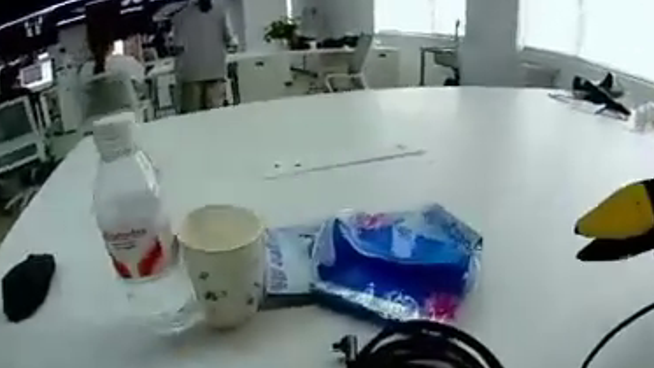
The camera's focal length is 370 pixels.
Not the pixel distance, the real one: how far is the blue packet at (390, 265) from the white paper cup at (221, 235)? about 13.9 cm
Measure the width of the white paper cup from the image. about 5.8 cm
What's the range from the camera to the white paper cup? about 28.9 cm
How far does the white paper cup extend at its longest? about 9.8 cm
